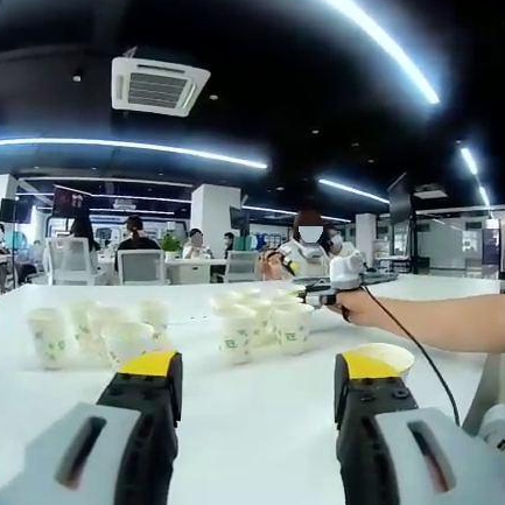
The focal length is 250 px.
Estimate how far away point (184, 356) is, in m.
0.371
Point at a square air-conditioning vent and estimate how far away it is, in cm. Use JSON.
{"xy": [146, 85], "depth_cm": 184.6}
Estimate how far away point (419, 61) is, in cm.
152.2
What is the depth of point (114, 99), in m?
1.957
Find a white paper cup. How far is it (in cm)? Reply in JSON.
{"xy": [292, 318], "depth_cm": 39.2}
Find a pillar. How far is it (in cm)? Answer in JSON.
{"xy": [214, 201], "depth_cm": 593.3}
